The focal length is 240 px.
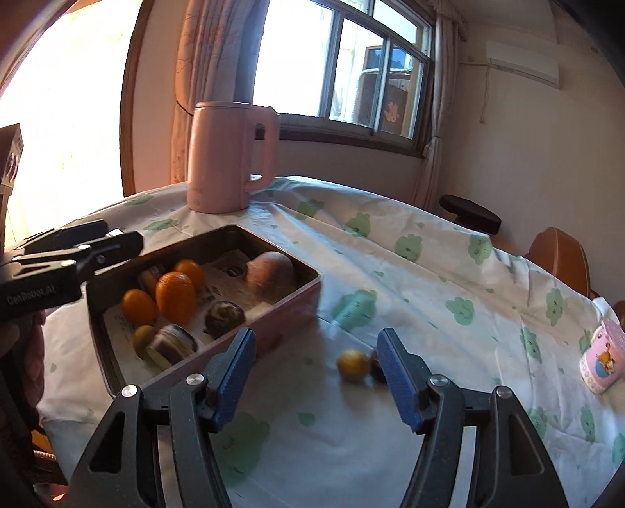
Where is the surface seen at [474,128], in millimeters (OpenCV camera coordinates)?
(1561, -1382, 1669)

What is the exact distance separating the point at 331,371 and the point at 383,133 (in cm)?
194.6

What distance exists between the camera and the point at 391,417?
0.149 meters

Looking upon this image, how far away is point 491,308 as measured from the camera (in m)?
0.276

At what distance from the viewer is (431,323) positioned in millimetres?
239

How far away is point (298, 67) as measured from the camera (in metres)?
1.026

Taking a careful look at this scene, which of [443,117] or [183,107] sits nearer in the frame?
[183,107]

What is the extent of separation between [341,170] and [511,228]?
5.675 feet

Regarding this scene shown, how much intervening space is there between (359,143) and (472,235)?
1.409 meters

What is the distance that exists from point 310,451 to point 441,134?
245.7 centimetres

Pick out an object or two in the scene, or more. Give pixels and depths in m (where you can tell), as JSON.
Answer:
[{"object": "small yellow fruit", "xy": [354, 365], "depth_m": 0.168}, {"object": "pink mug", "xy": [604, 362]}, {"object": "dark fruit", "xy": [376, 367]}]

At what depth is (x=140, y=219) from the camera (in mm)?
365

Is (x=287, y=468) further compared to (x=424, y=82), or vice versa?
(x=424, y=82)

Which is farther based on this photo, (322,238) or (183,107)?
(183,107)

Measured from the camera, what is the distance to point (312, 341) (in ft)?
0.681

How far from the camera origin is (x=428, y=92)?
1598 millimetres

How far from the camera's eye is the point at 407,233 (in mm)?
362

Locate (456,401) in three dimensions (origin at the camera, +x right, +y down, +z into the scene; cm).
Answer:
(4.6, 4.3, 5.9)
